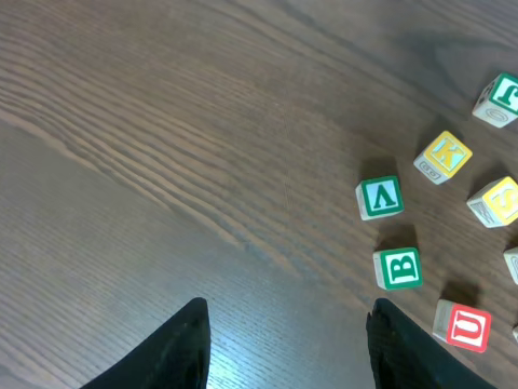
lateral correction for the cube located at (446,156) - Right: 13cm.
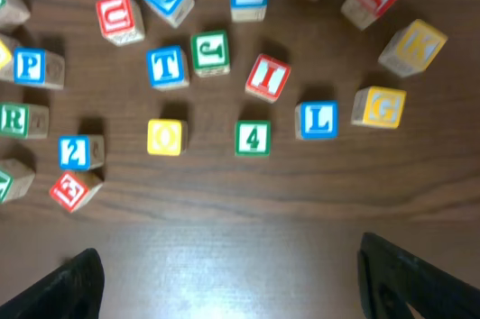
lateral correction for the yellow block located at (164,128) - Left: 5cm.
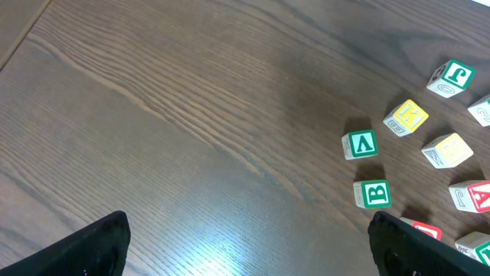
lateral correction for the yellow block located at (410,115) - Right: 19cm.
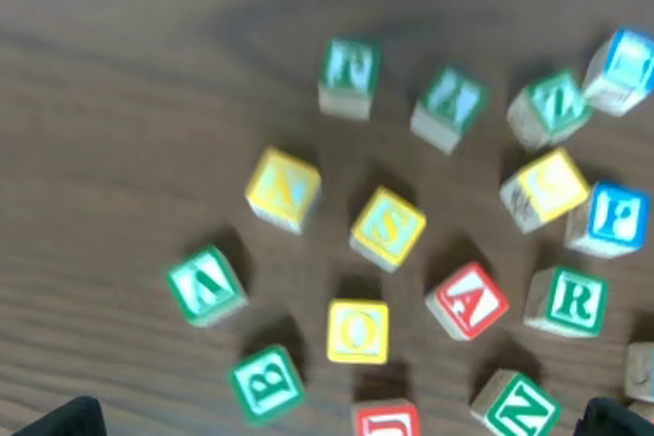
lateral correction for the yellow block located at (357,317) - Right: 1cm.
